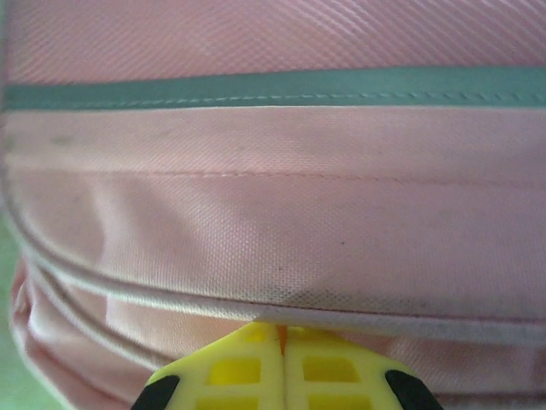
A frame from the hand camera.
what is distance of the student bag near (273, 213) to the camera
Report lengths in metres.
The depth is 0.085 m.

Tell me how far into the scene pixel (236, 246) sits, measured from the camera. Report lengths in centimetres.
Depth: 8.3 cm.

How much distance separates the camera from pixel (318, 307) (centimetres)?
7.6 cm or so.

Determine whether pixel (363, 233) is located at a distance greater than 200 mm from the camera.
No

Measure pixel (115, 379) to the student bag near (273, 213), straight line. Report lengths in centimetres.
They're about 8.2 cm apart.

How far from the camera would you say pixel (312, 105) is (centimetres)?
I'd say 9.5 cm.

